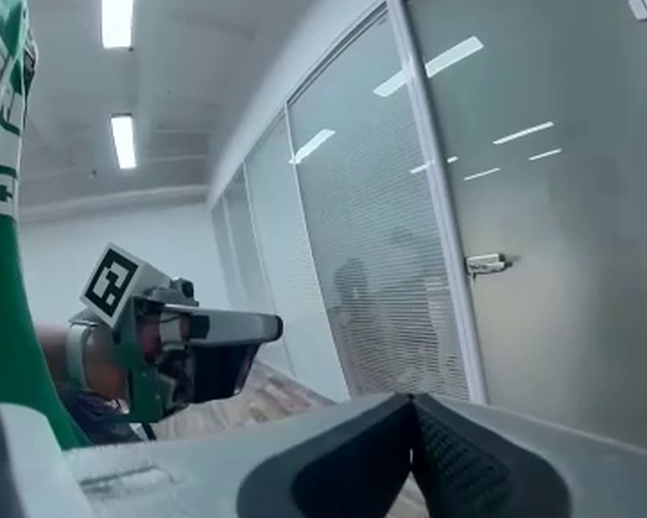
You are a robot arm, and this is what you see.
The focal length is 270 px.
The point at (318, 260) vs the point at (307, 366): is the first one nearer the camera? yes
Could you estimate how far the point at (352, 151) is from the camera (m)? Tell me briefly. Close to 1.39 meters.
How far is the point at (215, 291) from me, looking through this camera (m)? Tell me briefly. It's roughly 4.55 meters from the lens.
How far does the point at (549, 178) lie from the point of view of this shot (m)? Tell me briefly. I'd estimate 0.64 meters.
Looking at this photo, what's the depth of the point at (319, 43) (m)? Tell me briefly. About 1.48 meters from the camera.
Give me the depth of the point at (441, 146). Give it in m. Tell me briefly. About 0.96 meters.
